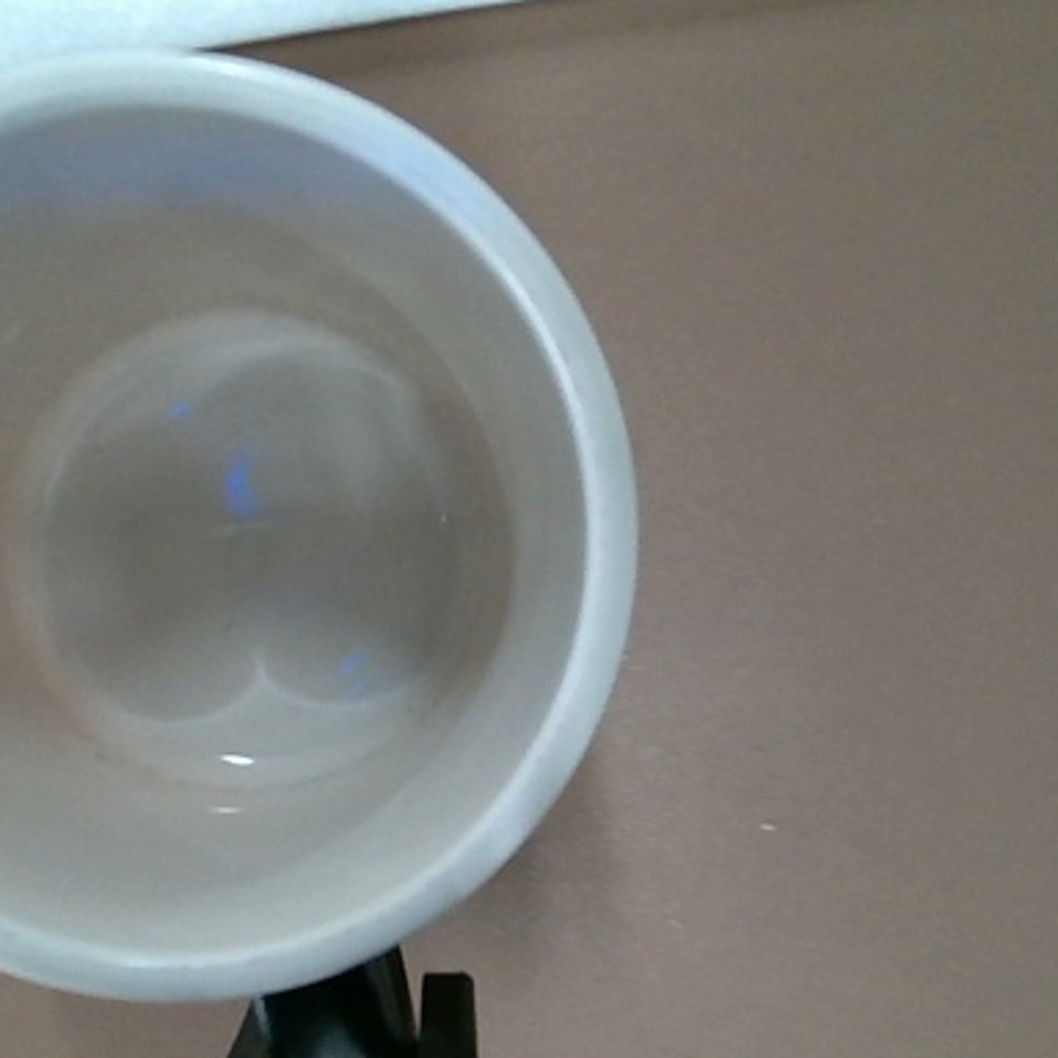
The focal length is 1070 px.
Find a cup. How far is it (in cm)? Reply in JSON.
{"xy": [158, 524], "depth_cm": 18.0}
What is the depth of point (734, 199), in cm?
19.4
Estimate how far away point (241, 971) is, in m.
0.12
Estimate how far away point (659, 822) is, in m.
0.20
